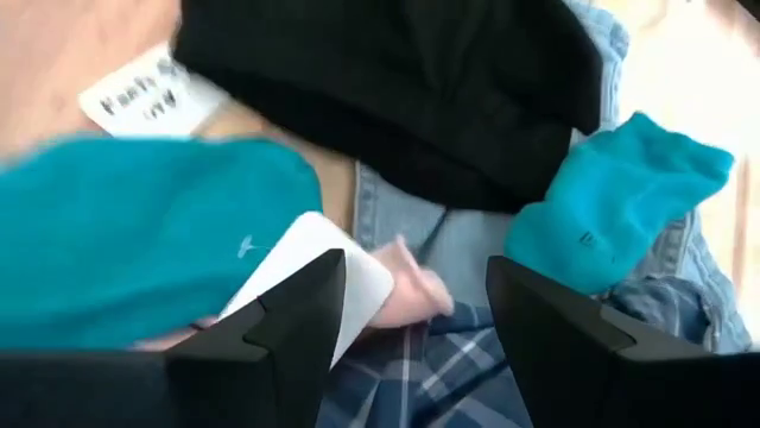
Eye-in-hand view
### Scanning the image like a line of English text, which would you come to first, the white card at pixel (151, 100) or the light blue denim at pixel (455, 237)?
the white card

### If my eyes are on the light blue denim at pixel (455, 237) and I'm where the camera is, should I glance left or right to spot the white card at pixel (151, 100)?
left

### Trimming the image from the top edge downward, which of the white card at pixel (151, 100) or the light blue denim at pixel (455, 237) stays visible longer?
the light blue denim

